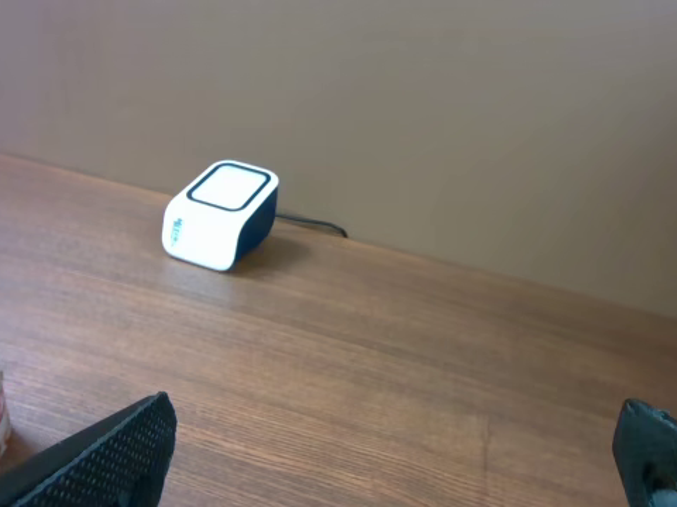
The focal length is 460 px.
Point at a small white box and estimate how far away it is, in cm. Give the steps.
Position in the image: (220, 213)
Edge pixels: (173, 198), (270, 229)
Apparent size = sqrt((270 - 173)^2 + (229 - 198)^2) = 102 px
True size: about 11.1 cm
Distance = focal length * true size / apparent size = 460 * 11.1 / 102 = 50.1 cm
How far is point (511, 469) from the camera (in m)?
0.336
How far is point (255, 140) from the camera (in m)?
0.616
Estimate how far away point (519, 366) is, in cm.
45.6
